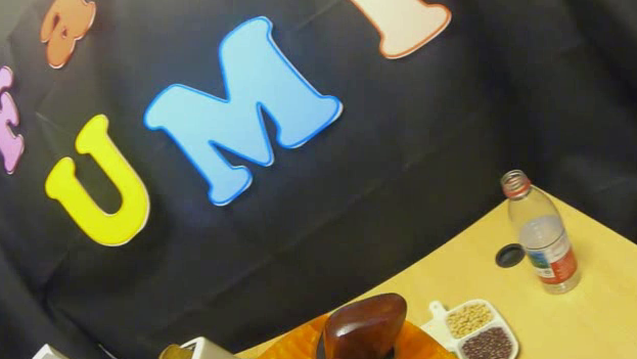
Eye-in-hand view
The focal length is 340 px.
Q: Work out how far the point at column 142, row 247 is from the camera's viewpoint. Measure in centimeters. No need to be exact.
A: That's 72 centimeters.
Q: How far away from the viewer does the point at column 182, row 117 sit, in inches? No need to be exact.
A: That's 26 inches.
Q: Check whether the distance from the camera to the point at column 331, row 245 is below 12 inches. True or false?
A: false
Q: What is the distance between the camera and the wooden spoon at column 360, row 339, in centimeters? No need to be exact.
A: I'd estimate 9 centimeters.
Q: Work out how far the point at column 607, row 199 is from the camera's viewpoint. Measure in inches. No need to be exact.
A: The camera is 20 inches from the point at column 607, row 199.
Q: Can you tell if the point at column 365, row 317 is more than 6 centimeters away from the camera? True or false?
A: true
